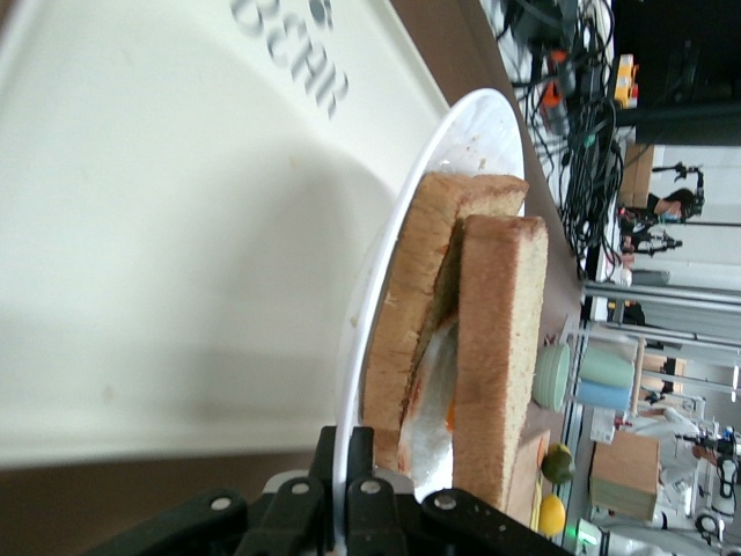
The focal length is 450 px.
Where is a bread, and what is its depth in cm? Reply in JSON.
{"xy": [420, 298], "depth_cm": 15.3}
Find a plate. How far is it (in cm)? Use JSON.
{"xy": [477, 139], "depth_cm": 19.3}
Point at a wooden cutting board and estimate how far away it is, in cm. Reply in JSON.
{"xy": [523, 492], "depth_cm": 82.8}
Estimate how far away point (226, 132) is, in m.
0.195
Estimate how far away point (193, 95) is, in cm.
18.0
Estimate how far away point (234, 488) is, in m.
0.222
